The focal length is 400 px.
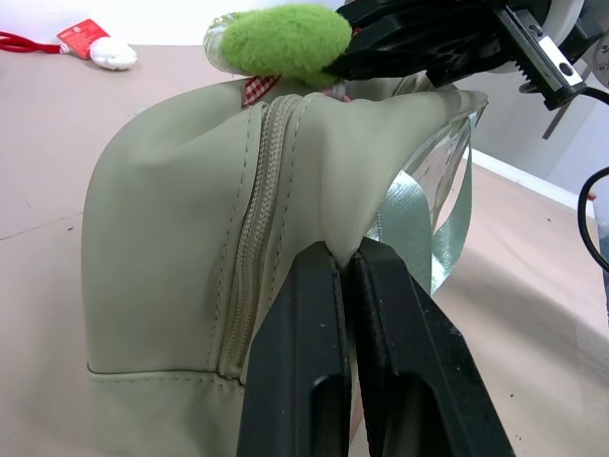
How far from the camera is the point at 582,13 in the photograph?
187 mm

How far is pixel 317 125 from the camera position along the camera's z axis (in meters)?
0.101

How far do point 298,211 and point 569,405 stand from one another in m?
0.276

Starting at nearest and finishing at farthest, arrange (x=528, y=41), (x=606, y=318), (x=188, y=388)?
(x=188, y=388) < (x=528, y=41) < (x=606, y=318)

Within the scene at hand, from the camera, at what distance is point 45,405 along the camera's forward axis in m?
0.178

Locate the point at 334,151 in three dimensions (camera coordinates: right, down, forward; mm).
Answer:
(7, -19, 97)

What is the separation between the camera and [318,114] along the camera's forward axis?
0.335 ft

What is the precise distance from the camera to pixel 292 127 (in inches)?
4.05

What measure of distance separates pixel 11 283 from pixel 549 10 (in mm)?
301

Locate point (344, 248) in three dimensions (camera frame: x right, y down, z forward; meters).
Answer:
(0.009, 0.004, 0.086)

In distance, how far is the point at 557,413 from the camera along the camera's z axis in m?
0.258

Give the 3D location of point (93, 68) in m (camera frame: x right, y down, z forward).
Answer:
(-0.283, -0.216, 0.533)

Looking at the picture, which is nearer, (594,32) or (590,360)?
(594,32)

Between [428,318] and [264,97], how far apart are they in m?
0.096

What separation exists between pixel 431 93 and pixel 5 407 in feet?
0.732

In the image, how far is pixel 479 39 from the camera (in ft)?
0.552

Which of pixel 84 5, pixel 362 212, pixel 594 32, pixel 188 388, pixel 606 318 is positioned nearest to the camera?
pixel 362 212

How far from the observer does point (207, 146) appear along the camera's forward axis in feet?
0.348

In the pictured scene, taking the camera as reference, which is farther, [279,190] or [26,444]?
[26,444]

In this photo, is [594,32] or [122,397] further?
[594,32]

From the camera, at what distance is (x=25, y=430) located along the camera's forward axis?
16.8cm

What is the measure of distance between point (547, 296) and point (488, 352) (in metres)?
0.134

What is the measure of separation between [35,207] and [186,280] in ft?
0.766
